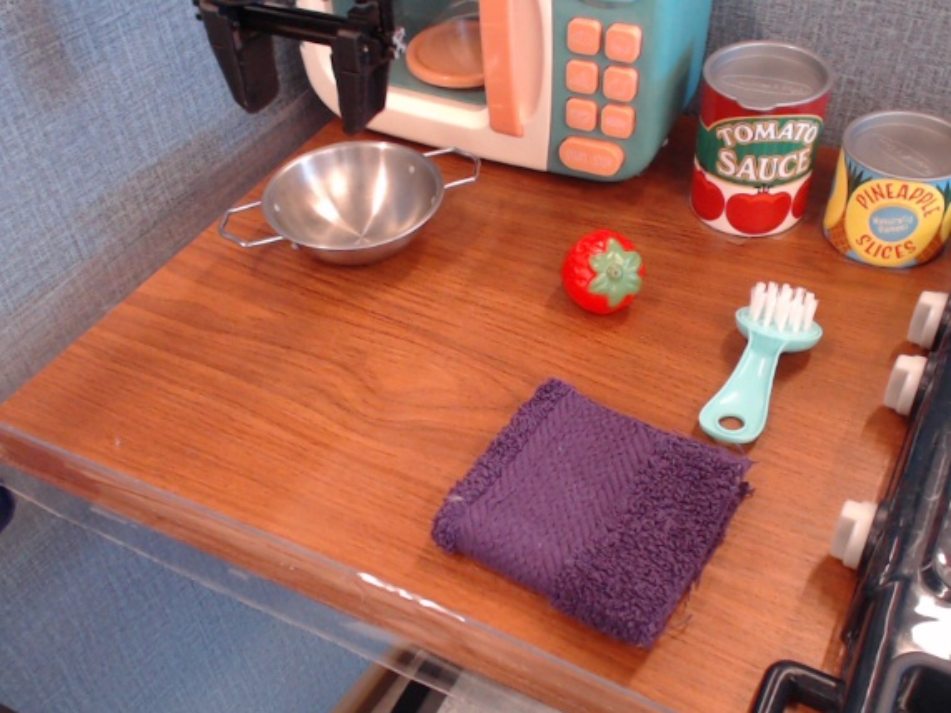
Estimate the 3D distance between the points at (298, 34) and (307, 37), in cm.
0.4
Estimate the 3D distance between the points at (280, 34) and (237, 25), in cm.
1.9
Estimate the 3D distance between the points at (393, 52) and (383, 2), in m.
0.022
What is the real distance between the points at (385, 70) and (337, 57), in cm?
3.0
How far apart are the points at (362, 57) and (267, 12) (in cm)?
5.3
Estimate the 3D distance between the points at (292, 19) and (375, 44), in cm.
4.1
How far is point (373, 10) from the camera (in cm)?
43.0
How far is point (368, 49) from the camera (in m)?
0.433
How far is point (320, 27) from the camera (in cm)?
43.9
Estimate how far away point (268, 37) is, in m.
0.475
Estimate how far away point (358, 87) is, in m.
0.441
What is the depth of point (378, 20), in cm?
42.8
